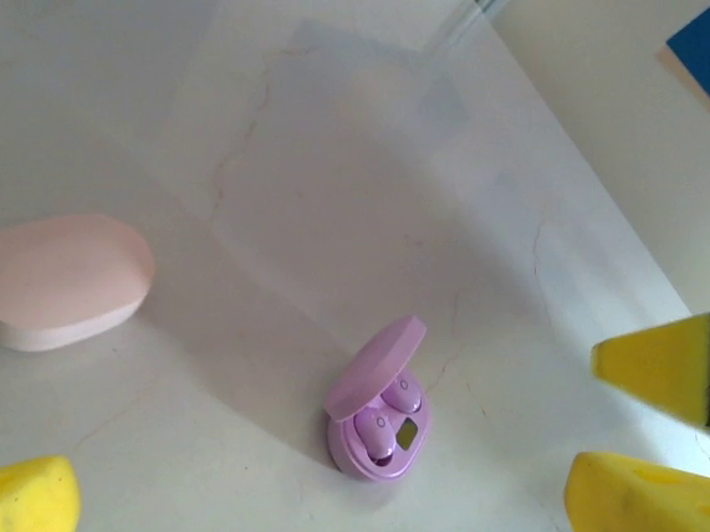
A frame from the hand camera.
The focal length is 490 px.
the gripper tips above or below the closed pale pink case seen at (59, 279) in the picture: below
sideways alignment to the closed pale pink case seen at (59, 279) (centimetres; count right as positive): -8
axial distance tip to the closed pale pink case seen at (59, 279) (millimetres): 74
